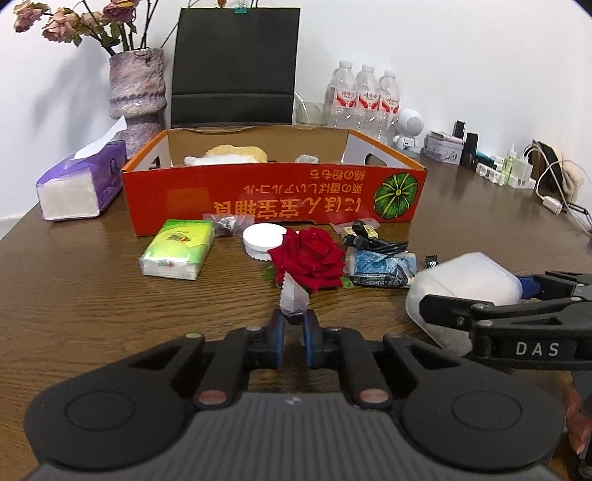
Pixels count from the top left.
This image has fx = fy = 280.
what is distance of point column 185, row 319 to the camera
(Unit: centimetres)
Looks like 17.7 cm.
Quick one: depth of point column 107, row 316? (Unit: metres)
Close to 0.167 m.
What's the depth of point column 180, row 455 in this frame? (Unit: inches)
1.5 in from the camera.
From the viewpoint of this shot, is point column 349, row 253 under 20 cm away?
Nope
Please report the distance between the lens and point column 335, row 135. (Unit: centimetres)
Somewhere near 47.1 cm.
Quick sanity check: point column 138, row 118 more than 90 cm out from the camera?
Nope
